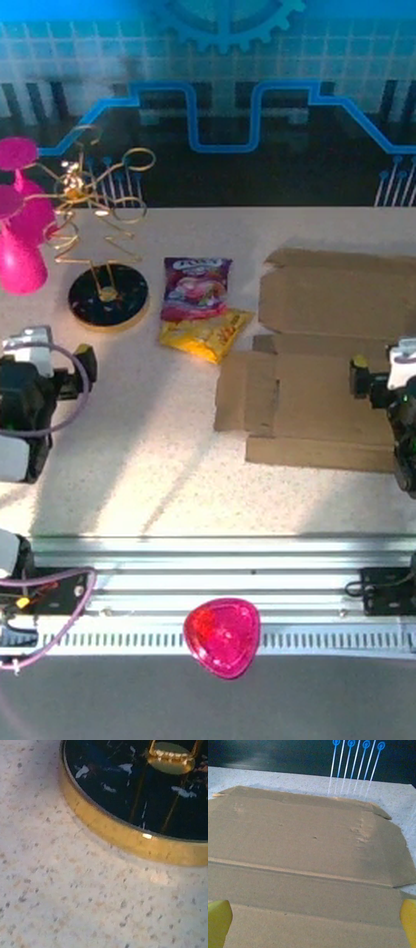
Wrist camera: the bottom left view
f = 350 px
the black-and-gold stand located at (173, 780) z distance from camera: 0.233 meters.
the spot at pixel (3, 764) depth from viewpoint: 0.249 meters.
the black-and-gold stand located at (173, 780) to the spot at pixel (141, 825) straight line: 0.050 meters.
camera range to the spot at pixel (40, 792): 0.236 meters.
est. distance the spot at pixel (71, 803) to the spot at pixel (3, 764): 0.066 meters.
